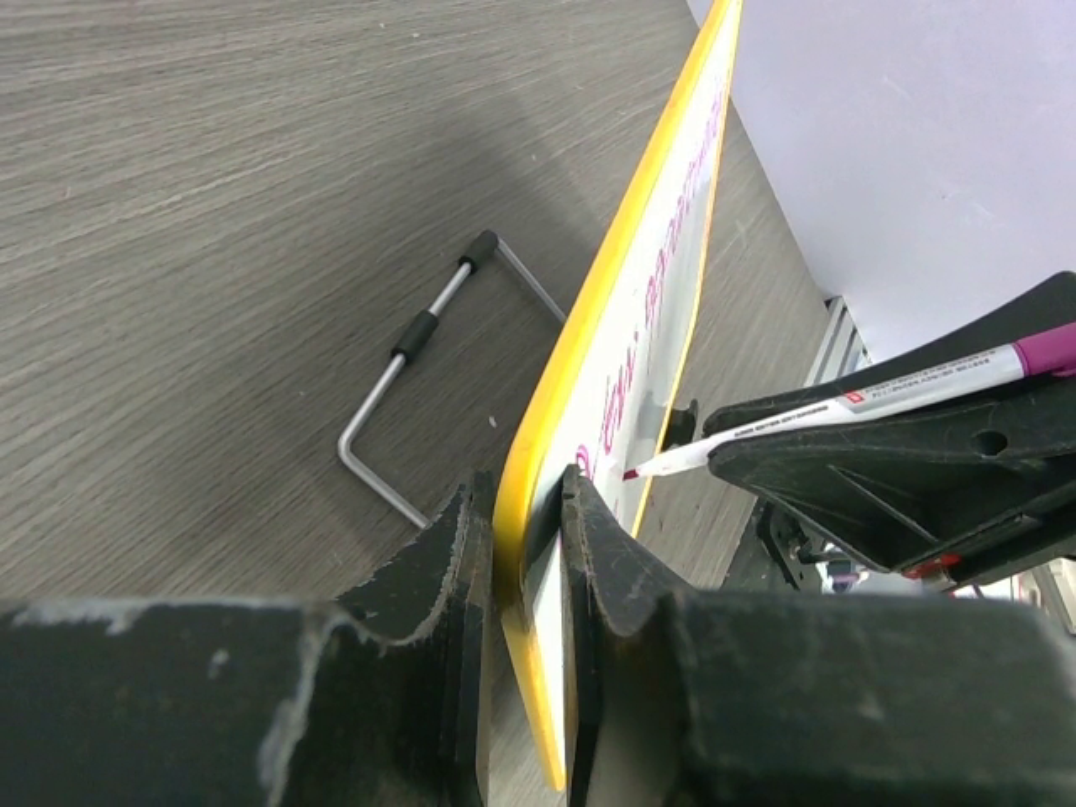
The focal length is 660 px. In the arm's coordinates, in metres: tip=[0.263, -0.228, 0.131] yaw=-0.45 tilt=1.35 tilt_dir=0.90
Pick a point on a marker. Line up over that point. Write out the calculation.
Marker: pixel (1039, 353)
Where the gripper would land: (292, 552)
Offset right in the image ~ 0.117 m
Offset up in the image ~ 0.043 m
Image right, in the arm's axes = (cos(yaw), sin(yaw)) = (cos(-0.45), sin(-0.45)) = (0.900, -0.435)
Image up, in the arm's axes = (-sin(yaw), cos(yaw)) = (0.435, 0.900)
Move = offset right * image right + offset up * image up = 0.117 * (0.900, -0.435) + 0.043 * (0.435, 0.900) = (0.124, -0.012) m
Target = tip + move = (0.263, -0.228) + (0.124, -0.012) = (0.387, -0.240) m
Length of the move = sqrt(0.124**2 + (-0.012)**2) = 0.125 m
Already lined up (within 0.02 m)? 0.125 >= 0.02, so no
